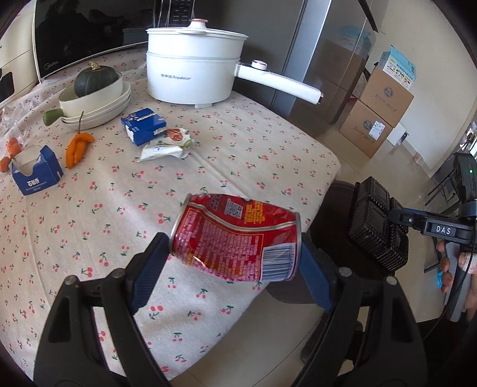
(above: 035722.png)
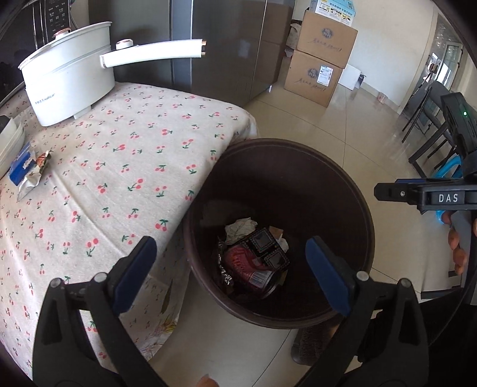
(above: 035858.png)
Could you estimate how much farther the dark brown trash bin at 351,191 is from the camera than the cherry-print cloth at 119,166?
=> 6.0 cm
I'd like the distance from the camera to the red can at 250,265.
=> 34.3 cm
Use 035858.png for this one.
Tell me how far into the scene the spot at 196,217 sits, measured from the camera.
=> 20.0 cm
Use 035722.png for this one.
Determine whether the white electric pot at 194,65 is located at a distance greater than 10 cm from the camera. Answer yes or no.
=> yes
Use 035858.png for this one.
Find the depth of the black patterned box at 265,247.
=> 36.3 cm
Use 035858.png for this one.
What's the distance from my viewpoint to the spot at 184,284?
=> 28.3 cm
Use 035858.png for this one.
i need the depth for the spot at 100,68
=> 23.5 cm
